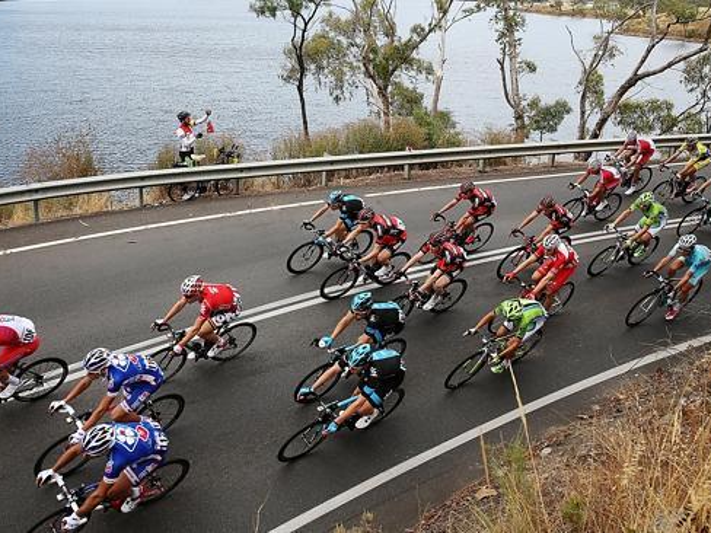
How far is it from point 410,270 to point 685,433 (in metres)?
7.33

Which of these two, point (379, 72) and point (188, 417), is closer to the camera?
point (188, 417)

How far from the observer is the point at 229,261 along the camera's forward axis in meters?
12.0

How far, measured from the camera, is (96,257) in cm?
1179

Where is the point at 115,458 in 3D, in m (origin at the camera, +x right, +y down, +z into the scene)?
(-2.18, 1.74, 6.21)

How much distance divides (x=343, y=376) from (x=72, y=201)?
10.00 metres

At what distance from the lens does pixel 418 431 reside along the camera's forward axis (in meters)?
8.25

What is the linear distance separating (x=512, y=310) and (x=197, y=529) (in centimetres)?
474

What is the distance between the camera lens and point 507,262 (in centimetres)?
1262

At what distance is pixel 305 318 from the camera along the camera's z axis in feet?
34.3

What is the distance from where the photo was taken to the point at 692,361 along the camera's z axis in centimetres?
973

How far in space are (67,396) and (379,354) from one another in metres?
3.53

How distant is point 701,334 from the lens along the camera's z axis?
1094 centimetres

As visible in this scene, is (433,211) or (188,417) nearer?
(188,417)

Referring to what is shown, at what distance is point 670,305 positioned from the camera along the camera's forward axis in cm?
1116

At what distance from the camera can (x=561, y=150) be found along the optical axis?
19976 millimetres

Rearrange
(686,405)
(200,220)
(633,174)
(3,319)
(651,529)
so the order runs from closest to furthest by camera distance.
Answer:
(651,529), (686,405), (3,319), (200,220), (633,174)

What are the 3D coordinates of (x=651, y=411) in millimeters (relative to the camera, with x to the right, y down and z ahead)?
(3285, 1606, 7464)

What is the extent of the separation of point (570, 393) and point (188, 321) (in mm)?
5556

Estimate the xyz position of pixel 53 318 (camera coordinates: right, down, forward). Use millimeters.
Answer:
(-4345, 743, 9834)

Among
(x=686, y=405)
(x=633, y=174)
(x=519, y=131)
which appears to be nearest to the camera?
(x=686, y=405)

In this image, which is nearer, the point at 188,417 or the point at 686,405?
the point at 686,405

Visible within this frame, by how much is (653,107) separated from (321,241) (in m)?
40.7
